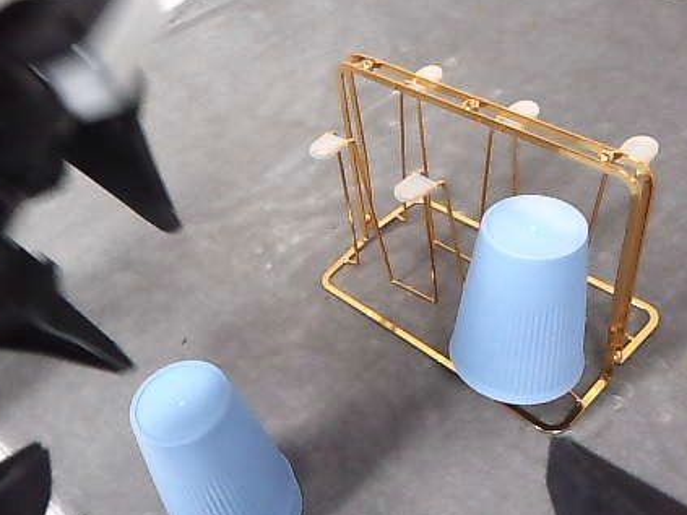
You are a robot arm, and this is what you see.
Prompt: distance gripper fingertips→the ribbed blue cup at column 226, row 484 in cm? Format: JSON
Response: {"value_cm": 29.7}

